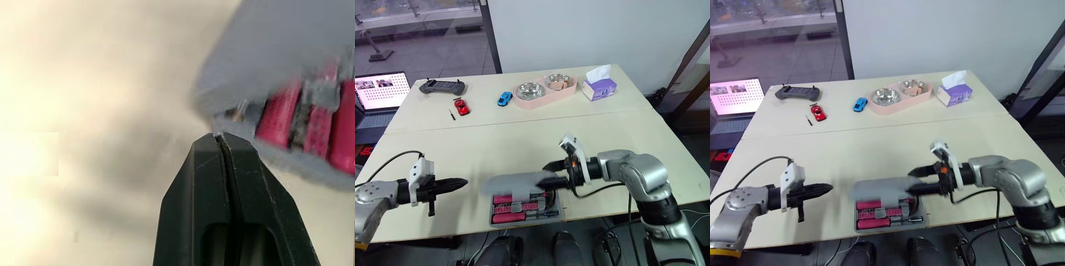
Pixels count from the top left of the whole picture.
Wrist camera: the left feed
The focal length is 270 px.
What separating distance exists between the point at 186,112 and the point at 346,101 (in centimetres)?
12.6

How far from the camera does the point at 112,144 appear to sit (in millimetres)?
183

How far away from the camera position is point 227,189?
0.221ft

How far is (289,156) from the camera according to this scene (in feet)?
0.59

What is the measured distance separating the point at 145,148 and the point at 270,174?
0.404 feet

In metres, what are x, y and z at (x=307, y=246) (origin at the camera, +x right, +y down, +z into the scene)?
(0.027, 0.024, 0.056)

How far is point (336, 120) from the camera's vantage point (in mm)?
195

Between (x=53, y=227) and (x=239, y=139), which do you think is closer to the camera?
(x=239, y=139)

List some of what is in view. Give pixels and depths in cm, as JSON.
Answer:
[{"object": "case", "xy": [301, 129], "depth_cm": 19.1}]

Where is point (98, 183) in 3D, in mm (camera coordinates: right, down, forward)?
(-48, 31, 170)

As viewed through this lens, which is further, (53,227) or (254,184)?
(53,227)

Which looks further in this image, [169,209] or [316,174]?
[316,174]

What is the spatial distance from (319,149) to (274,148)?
3.3cm

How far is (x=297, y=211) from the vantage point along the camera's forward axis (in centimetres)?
6.2

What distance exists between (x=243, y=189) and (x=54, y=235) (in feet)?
0.42

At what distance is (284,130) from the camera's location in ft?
0.61

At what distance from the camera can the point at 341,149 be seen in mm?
181

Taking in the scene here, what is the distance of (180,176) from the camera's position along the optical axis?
2.81 inches
